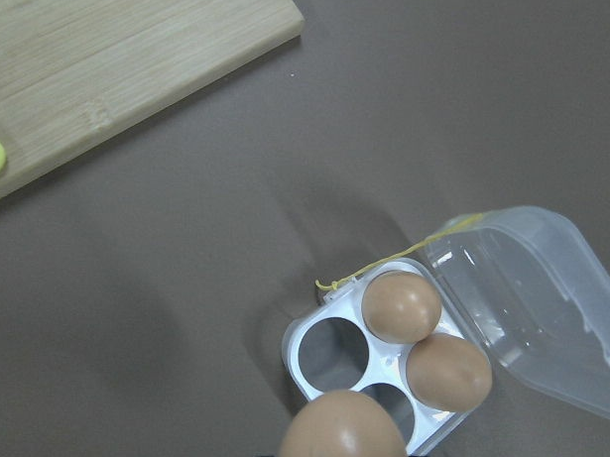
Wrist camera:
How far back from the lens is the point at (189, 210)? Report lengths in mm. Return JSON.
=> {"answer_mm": 287}
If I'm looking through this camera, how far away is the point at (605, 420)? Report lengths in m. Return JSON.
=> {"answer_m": 0.331}
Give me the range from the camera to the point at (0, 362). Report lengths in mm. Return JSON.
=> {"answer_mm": 254}
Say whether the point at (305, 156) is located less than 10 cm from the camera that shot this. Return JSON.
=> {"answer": false}
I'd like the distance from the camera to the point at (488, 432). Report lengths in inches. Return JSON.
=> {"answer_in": 12.2}
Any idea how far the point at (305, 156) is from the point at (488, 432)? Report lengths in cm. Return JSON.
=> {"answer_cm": 22.4}
